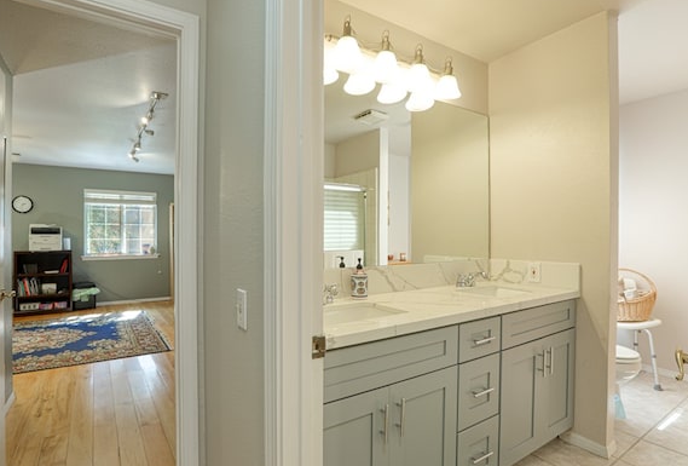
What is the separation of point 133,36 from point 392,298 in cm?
201

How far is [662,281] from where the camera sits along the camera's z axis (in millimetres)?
3269

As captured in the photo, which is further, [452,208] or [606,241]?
[452,208]

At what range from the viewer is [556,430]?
209 centimetres

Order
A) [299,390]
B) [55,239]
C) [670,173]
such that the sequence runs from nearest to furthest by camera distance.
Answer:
1. [299,390]
2. [670,173]
3. [55,239]

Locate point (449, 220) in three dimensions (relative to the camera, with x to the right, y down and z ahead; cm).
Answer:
(71, -8, 251)

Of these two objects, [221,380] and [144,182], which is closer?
[221,380]

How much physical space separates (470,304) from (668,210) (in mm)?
2659

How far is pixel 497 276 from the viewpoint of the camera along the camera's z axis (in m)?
2.59

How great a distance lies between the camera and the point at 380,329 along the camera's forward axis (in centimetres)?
128

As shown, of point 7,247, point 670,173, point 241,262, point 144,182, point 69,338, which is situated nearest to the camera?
point 241,262

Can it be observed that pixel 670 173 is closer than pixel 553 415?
No

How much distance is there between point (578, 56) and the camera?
2.21m

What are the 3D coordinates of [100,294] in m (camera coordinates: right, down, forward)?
(-4.14, 1.05, 6.08)

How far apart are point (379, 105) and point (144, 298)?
6.07m

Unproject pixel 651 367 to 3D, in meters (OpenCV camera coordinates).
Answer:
(2.64, 1.16, 3.28)

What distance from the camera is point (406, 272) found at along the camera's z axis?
7.23 feet

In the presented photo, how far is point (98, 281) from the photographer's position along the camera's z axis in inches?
239

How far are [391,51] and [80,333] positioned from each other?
4769mm

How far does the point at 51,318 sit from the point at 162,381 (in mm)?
3364

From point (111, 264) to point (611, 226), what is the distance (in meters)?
6.86

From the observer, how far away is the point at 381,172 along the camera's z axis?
7.11 ft

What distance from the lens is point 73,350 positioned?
12.3ft
